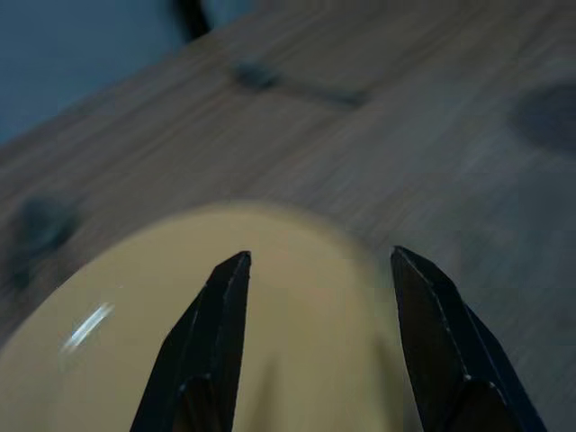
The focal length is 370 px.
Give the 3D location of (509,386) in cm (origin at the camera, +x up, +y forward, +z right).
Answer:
(-3.0, 6.3, 3.8)

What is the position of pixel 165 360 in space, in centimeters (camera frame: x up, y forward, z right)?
(-2.8, 6.9, -2.4)

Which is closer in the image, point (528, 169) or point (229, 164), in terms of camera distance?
point (528, 169)

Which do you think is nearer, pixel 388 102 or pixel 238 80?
pixel 388 102

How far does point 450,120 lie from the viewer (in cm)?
27.6

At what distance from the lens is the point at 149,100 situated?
1.553ft

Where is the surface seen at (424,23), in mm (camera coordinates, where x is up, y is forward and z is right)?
(221, 428, 157)

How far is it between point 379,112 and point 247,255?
24.1 centimetres

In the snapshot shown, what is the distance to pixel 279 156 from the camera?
0.301 meters

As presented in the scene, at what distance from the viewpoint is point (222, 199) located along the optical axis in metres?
0.276

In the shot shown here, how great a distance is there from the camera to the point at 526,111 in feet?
0.857

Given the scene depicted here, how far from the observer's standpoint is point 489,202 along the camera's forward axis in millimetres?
209

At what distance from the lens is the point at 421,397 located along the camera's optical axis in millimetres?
83

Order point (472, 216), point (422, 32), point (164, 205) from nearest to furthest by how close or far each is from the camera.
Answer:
point (472, 216)
point (164, 205)
point (422, 32)

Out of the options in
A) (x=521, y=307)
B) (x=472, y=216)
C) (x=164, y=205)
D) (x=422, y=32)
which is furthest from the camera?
(x=422, y=32)

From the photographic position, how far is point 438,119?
0.921ft

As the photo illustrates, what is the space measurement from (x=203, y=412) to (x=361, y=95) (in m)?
0.319

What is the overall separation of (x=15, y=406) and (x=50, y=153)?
0.335 meters

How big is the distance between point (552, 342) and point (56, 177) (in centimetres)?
42.6

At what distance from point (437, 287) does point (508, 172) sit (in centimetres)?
17.6

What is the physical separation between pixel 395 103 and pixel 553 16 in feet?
0.630

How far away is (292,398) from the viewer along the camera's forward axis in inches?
5.72

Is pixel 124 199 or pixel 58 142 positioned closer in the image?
pixel 124 199
